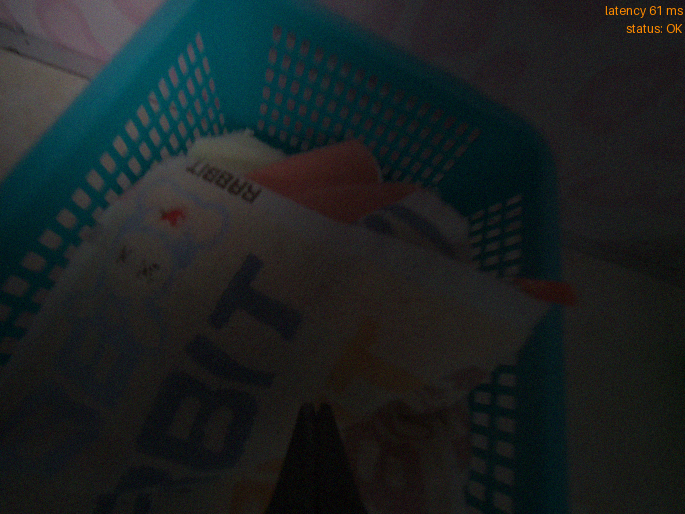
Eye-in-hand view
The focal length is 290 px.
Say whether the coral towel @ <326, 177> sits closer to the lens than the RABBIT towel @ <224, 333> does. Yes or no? No
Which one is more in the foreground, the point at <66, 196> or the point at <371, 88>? The point at <66, 196>
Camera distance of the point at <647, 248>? 403 millimeters
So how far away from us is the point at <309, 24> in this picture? 189 millimeters
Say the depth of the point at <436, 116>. 221 millimeters
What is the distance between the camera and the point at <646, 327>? 349 millimeters
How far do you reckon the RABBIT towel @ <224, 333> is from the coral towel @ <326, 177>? 113 millimeters
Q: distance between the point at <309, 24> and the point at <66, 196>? 172 millimeters
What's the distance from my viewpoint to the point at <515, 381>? 162 millimeters
